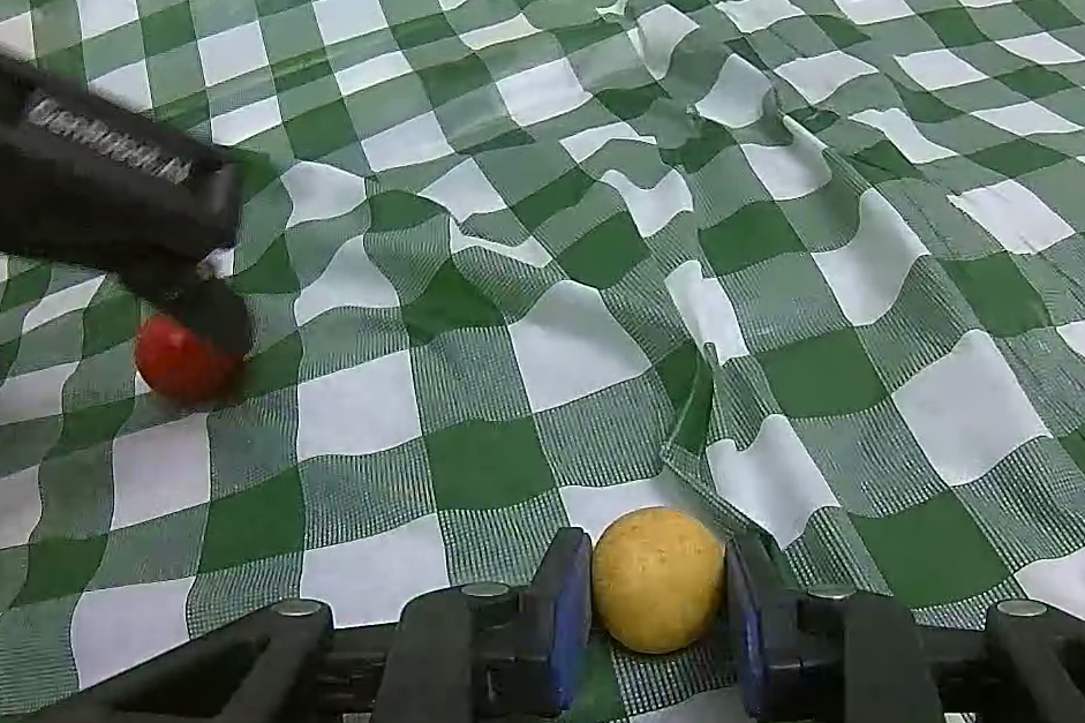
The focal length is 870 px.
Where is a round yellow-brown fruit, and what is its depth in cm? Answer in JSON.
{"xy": [657, 564], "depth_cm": 13.0}
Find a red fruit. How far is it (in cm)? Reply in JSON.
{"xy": [178, 361], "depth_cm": 21.2}
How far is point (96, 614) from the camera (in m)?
0.164
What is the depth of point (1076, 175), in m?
0.249
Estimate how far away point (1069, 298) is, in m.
0.207
